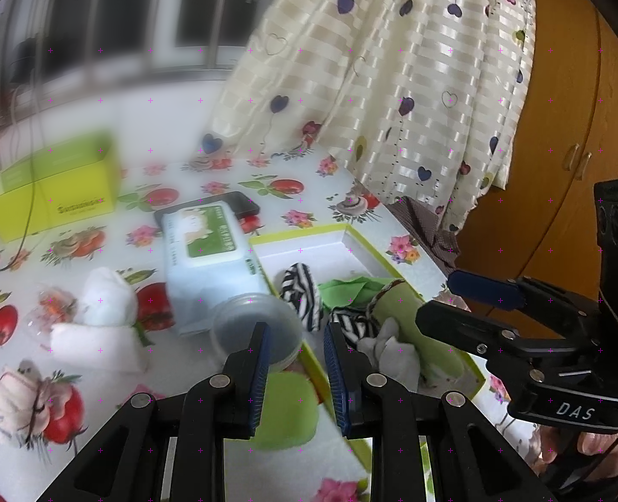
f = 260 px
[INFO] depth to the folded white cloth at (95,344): 0.154 m
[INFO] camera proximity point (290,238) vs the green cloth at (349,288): the green cloth at (349,288)
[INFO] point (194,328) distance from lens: 0.207 m
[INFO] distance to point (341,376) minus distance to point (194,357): -0.129 m
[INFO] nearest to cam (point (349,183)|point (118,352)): point (118,352)
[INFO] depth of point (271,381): 0.155 m
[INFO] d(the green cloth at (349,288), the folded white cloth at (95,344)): 0.250 m
